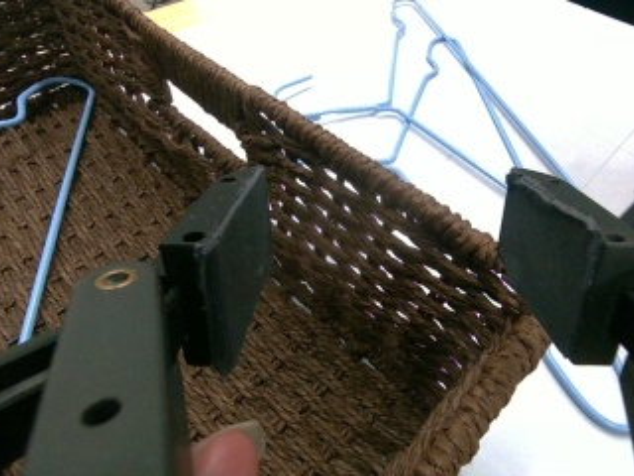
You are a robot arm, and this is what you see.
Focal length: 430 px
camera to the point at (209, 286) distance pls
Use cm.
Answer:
7.9
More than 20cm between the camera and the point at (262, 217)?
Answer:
no
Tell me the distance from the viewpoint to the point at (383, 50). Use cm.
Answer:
43.1
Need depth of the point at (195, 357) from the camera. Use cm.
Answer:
8.5
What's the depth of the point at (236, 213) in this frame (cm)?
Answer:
9.0
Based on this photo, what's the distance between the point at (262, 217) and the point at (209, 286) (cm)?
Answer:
3.2
